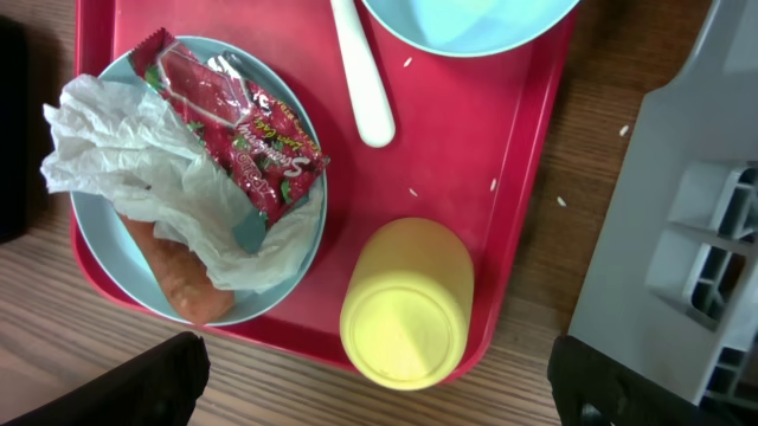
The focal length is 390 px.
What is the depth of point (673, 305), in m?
0.156
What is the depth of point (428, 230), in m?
0.220
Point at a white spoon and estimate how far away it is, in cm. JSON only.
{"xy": [372, 111], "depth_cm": 22.6}
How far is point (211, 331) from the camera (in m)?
0.274
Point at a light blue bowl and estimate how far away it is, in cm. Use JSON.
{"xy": [464, 28], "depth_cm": 21.6}
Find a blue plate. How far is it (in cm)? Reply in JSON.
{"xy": [111, 244], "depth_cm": 27.2}
